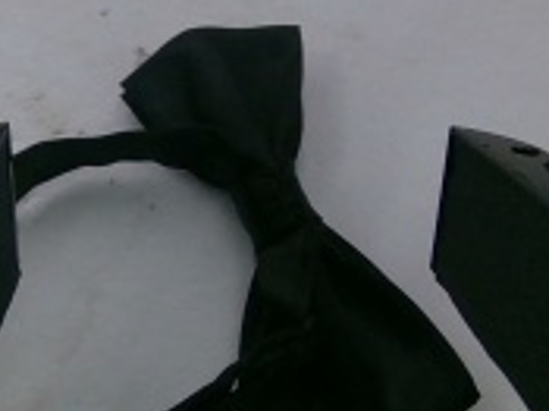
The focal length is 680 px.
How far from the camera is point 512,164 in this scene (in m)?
0.095

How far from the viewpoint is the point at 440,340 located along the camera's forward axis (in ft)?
0.481

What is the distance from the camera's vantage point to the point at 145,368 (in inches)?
6.04

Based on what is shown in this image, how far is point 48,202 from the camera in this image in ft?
0.546

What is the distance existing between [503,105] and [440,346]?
6.5cm

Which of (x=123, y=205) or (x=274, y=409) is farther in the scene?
(x=123, y=205)

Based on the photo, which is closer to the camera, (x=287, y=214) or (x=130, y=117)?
(x=287, y=214)

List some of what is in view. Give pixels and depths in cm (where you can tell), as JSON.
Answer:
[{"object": "strap", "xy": [83, 152], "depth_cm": 16.6}, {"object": "black bow tie", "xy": [290, 280]}]

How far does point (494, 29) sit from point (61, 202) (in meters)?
0.120

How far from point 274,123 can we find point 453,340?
2.39 inches

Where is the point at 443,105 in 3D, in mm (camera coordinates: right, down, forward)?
(41, -25, 176)

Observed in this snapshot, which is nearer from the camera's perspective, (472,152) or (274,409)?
(472,152)

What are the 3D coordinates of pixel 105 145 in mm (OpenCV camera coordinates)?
(-43, -15, 167)

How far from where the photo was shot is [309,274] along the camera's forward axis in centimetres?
14.8

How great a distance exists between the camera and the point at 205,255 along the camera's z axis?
0.162 m

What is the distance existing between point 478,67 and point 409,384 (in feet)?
0.272

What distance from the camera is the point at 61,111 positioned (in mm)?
175

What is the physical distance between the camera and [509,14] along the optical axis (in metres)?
0.185
